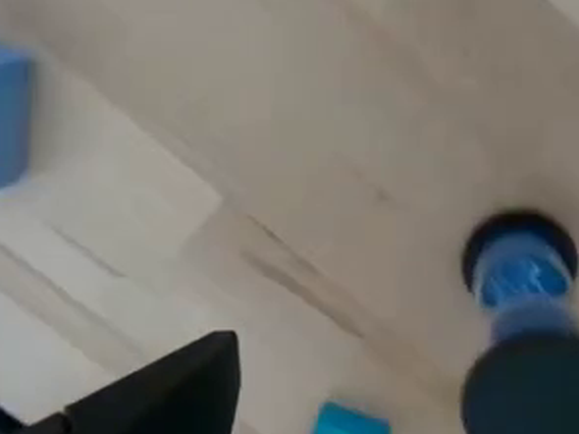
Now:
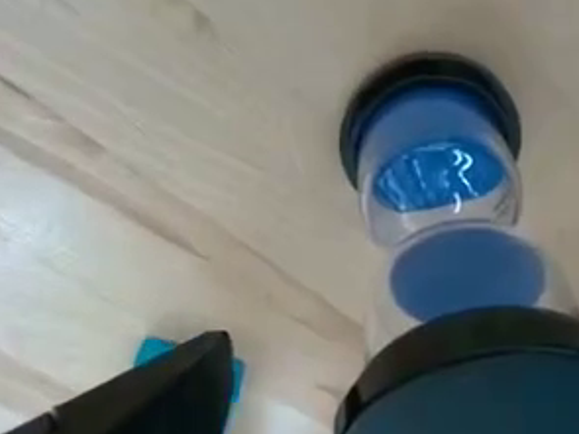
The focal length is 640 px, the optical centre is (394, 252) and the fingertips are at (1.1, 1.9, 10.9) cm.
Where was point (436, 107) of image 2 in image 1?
[522, 239]
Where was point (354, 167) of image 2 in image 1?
[470, 278]
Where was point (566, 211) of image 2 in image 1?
out of view
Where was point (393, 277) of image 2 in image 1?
[494, 326]
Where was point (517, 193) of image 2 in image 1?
[573, 298]
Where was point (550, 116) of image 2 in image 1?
out of view
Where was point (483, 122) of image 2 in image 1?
[551, 249]
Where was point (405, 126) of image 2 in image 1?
[502, 249]
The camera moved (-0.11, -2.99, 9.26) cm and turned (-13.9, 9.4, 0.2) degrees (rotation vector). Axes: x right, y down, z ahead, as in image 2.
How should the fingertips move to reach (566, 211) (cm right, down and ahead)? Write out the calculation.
Same point in image 1: out of view, so can't triangulate
Depth ≈ 18.2 cm
Right of the camera = (x − centre x) × depth / focal length = (566 − 394) × 18.2 / 640 = 4.9 cm
Down from the camera = (y − centre y) × depth / focal length = (211 − 252) × 18.2 / 640 = -1.2 cm
Offset = (right, down, depth) − fingertips = (4.9, -1.2, 18.2) − (1.1, 1.9, 10.9) = (3.8, -3.1, 7.3) cm
If I closed now, would that point be between the fingertips? no
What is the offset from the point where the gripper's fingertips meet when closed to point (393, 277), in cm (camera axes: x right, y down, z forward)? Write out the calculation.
Same point in image 1: (494, 326)
Lens distortion: small
With the camera's turn undone = (494, 326) rotated by (13.9, -9.4, -0.2) degrees = (388, 169)
Parallax in y = 169 − 277 = -108 px
Pixels from centre = 169 − 252 = -83 px
Depth = (focal length × move down − pixels from centre × move ahead) / parallax = (640 × (-2.99) − (-83) × 9.26) / (-108) = (-1913.6 − (-768.58)) / (-108) = -1145.02 / (-108) = 10.6 cm
Right of the camera = (x − centre x) × depth / focal length = (393 − 394) × 10.6 / 640 = 0.0 cm
Down from the camera = (y − centre y) × depth / focal length = (277 − 252) × 10.6 / 640 = 0.4 cm
Offset = (right, down, depth) − fingertips = (0.0, 0.4, 10.6) − (1.1, 1.9, 10.9) = (-1.1, -1.5, -0.3) cm
If I closed now, would that point be between the fingertips? maybe
